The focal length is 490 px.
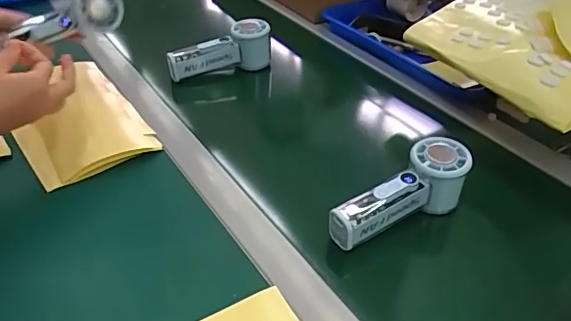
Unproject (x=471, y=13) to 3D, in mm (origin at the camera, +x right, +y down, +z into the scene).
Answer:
(242, -191, 642)

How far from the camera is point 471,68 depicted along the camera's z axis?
1.863 ft

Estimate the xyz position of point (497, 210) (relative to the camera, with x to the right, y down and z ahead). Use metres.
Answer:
(0.293, 0.070, 0.682)

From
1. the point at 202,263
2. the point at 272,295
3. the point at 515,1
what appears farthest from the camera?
the point at 515,1

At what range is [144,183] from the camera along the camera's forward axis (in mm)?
562

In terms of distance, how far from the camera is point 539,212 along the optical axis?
644 millimetres

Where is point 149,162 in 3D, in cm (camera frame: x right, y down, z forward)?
(-15.3, 0.2, 55.7)

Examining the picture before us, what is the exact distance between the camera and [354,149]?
67.95 inches

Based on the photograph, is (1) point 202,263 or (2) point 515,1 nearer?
(1) point 202,263

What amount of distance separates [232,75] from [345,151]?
1.032 meters

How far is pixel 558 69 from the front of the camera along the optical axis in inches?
20.51

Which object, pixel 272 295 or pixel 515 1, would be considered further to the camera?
pixel 515 1

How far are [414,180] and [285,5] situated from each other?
0.560 metres

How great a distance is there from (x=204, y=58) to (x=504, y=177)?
44.5 cm

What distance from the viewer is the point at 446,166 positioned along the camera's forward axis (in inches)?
18.56

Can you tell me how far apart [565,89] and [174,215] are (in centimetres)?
44.5

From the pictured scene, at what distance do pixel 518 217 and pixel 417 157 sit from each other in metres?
0.270

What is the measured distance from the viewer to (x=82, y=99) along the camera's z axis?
0.614 metres

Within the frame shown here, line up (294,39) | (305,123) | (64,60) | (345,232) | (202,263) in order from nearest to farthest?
(345,232) → (64,60) → (202,263) → (294,39) → (305,123)

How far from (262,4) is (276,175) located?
941 mm

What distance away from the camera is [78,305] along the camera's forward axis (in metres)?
0.565

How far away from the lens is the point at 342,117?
5.432ft

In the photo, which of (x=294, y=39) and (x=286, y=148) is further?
(x=286, y=148)
